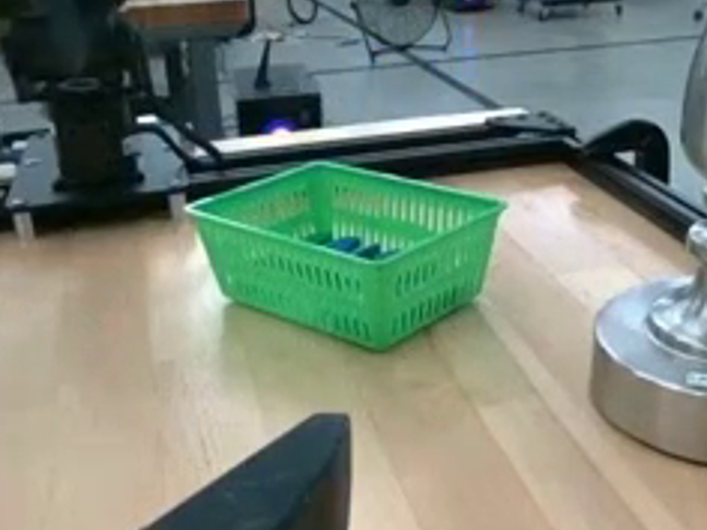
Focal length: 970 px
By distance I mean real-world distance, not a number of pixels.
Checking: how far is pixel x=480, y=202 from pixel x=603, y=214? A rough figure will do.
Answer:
roughly 17 cm
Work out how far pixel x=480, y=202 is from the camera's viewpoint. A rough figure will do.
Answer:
roughly 54 cm
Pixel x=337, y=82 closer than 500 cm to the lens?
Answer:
yes
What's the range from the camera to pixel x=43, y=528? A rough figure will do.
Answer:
roughly 39 cm
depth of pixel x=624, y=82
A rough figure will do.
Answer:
roughly 347 cm
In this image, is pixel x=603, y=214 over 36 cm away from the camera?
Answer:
yes
